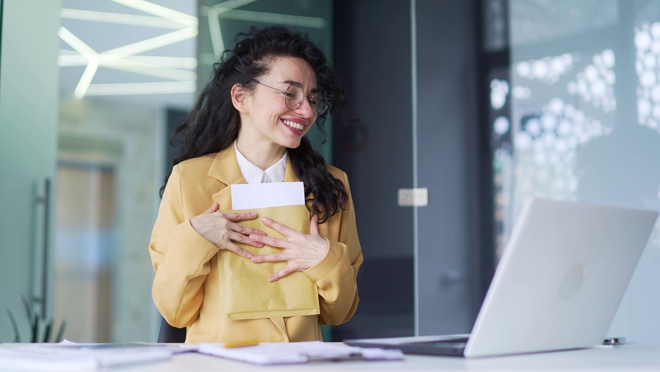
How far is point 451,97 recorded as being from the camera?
3395 millimetres

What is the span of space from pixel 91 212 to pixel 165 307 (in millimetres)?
4543

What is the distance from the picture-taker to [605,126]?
2.91 meters

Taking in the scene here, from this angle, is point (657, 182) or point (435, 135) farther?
point (435, 135)

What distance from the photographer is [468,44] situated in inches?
136

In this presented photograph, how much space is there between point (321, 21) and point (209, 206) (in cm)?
251

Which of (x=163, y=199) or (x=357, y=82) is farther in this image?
(x=357, y=82)

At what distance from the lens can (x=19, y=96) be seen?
3.14 m

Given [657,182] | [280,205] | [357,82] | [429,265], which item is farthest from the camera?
[357,82]

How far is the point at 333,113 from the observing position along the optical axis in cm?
208

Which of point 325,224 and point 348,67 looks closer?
point 325,224

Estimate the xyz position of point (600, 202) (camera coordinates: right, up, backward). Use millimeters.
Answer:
(1261, -78, -2896)

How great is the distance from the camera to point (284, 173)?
1848mm

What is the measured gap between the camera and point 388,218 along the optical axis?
3.63 metres

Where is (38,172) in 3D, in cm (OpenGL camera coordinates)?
(-152, 7, -323)

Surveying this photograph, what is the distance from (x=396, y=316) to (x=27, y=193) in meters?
2.09

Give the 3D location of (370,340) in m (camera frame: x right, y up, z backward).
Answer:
(0.08, -0.29, -1.16)

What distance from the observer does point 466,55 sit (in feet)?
11.3

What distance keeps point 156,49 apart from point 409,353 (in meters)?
3.93

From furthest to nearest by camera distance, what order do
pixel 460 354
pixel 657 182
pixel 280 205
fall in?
pixel 657 182
pixel 280 205
pixel 460 354

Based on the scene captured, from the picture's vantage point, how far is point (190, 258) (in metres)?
1.50

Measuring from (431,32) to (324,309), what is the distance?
2.08 metres

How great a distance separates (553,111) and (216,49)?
2089mm
